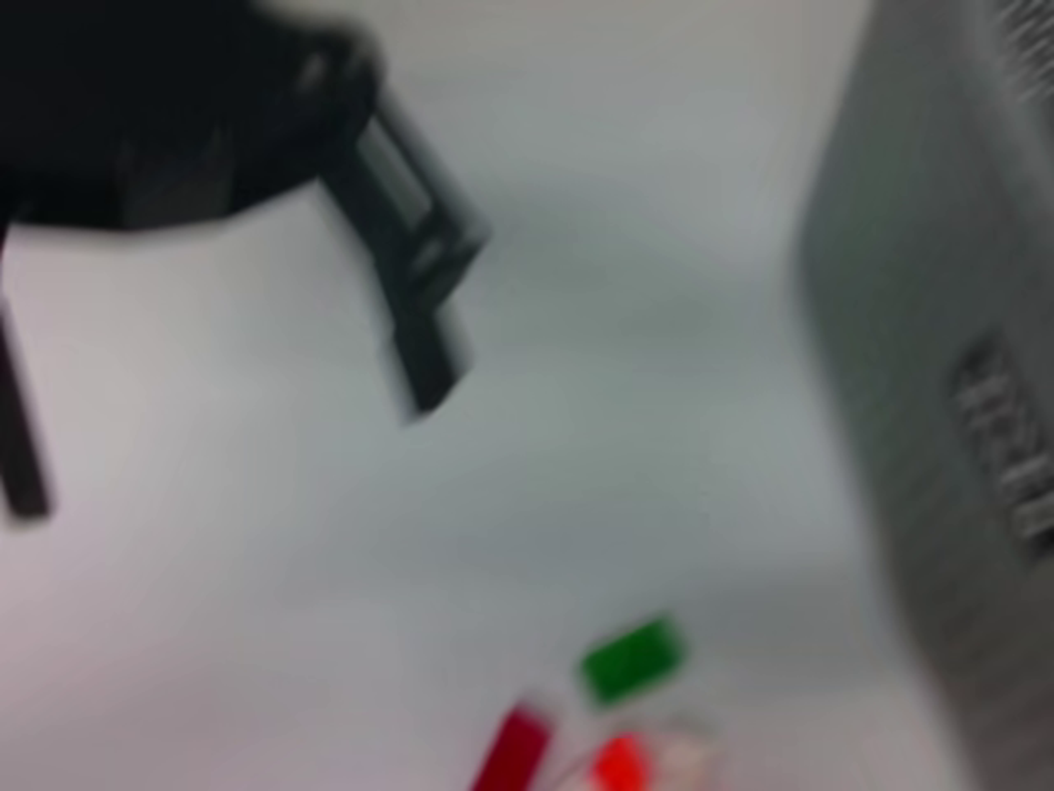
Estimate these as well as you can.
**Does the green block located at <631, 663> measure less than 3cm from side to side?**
yes

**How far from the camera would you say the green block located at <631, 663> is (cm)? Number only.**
33.7

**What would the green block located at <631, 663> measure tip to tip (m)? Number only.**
0.036

